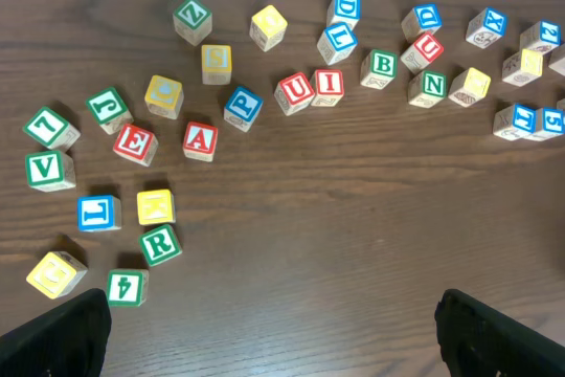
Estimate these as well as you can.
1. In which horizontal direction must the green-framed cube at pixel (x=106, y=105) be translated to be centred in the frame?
right
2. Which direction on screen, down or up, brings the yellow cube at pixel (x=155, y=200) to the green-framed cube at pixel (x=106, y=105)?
up
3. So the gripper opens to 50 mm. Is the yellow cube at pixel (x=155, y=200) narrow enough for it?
yes
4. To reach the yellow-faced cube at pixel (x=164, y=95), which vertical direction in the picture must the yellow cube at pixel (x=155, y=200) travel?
up
